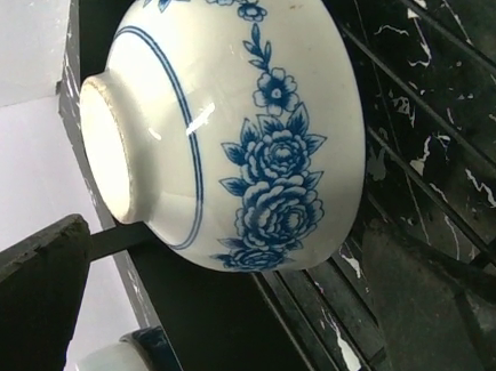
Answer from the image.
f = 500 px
Q1. How much reach is still needed along the approach axis to get level with the bowl near x=223, y=117?
A1. Roughly 0.5 cm.

